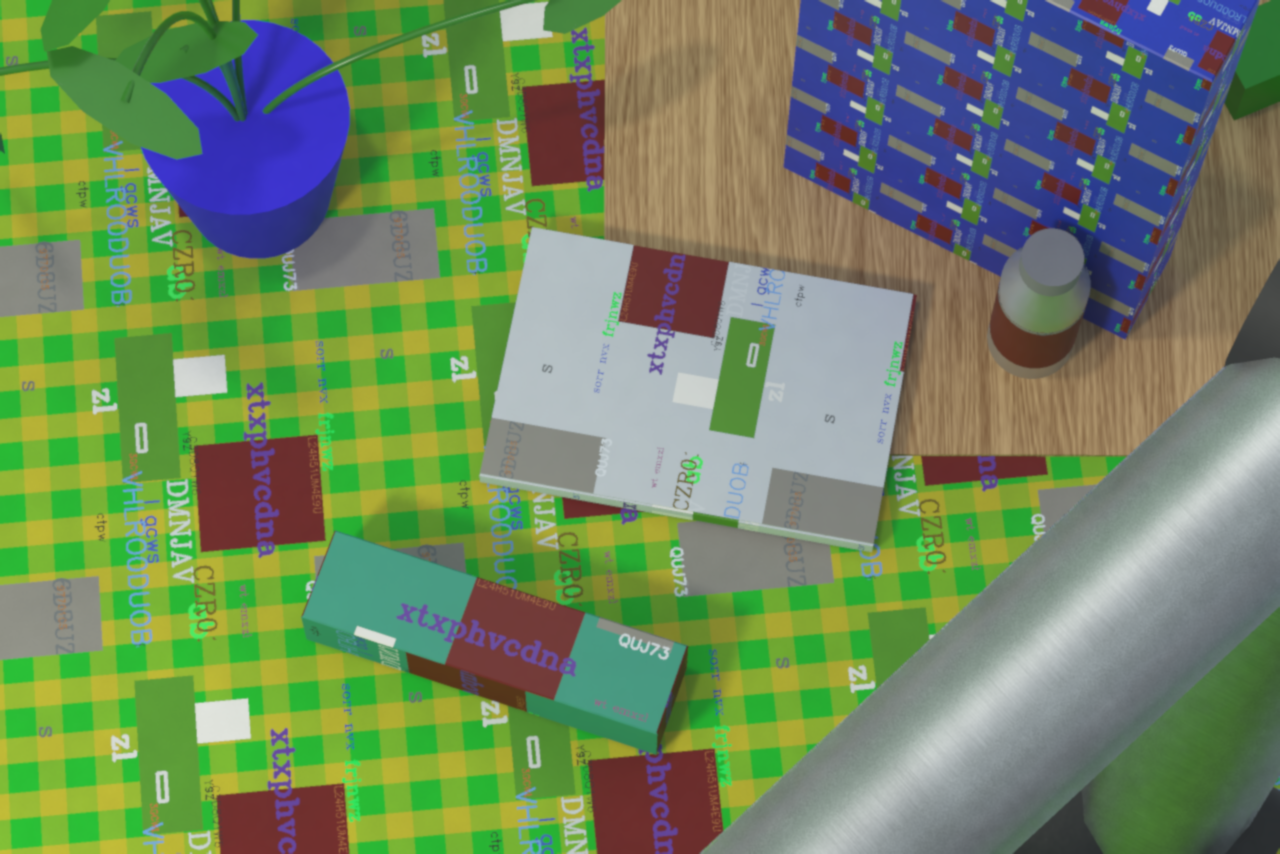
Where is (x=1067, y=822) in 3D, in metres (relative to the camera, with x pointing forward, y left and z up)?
(1.706, -0.184, -0.170)

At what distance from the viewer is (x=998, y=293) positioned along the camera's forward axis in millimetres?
1943

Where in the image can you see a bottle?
(1039, 305)

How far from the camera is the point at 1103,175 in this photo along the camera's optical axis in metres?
1.849

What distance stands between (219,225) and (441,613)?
8.80 inches

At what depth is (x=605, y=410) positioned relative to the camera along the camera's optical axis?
197.6cm

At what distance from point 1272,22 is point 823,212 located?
0.249m

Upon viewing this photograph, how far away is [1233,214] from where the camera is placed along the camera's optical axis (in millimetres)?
2027

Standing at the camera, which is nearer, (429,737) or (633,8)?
(429,737)

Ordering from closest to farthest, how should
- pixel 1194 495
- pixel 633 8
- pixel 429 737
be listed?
pixel 1194 495
pixel 429 737
pixel 633 8

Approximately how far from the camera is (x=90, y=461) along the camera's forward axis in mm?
1979

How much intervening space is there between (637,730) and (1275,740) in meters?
0.388

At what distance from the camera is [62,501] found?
1971mm

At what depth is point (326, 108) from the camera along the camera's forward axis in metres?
1.943

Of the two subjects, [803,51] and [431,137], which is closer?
[803,51]

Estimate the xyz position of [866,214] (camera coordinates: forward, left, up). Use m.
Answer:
(2.025, -0.116, 0.109)

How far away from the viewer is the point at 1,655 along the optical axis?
194.4 centimetres
